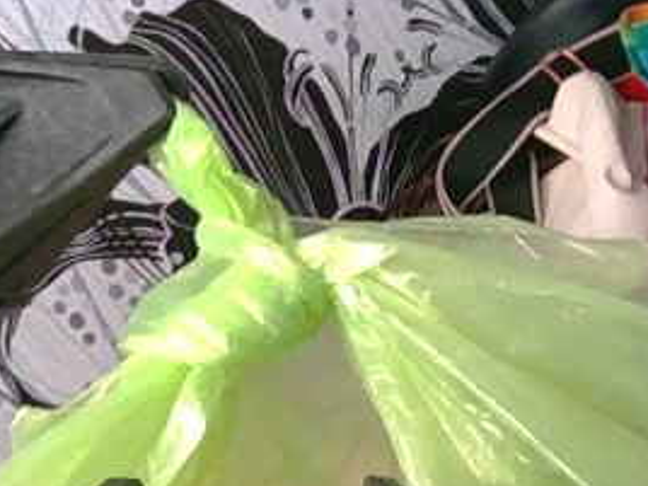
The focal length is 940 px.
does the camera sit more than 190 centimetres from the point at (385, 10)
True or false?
False
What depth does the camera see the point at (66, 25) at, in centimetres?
Around 71.3 centimetres
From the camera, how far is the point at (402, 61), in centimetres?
Around 85.2 centimetres
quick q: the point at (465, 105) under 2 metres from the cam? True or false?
True
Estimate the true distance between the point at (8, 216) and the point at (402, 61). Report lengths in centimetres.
Around 69.0 centimetres
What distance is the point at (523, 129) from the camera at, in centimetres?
Around 71.0 centimetres
